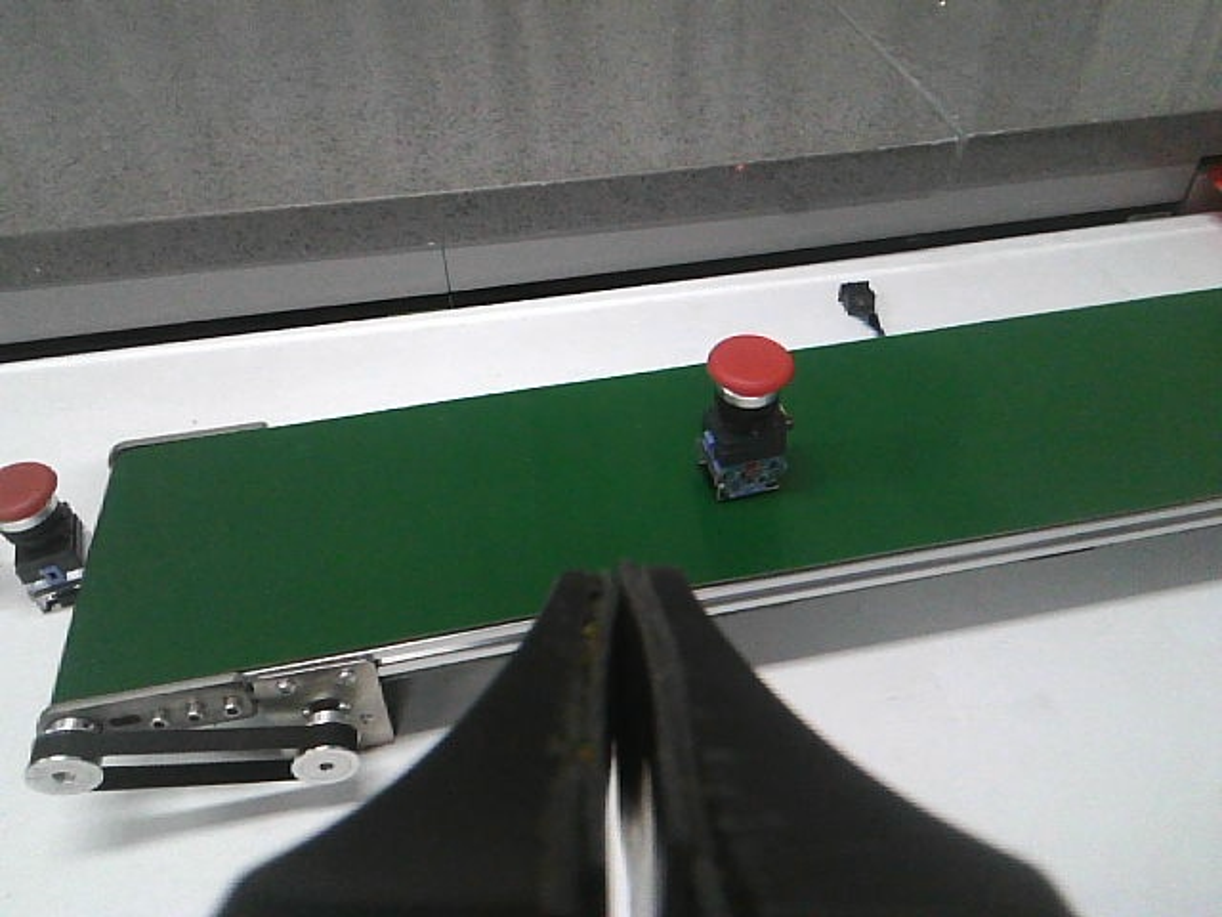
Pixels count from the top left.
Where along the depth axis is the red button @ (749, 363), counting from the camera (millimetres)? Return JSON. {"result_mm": 407}
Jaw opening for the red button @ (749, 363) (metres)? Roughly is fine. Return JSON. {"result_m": 0.04}
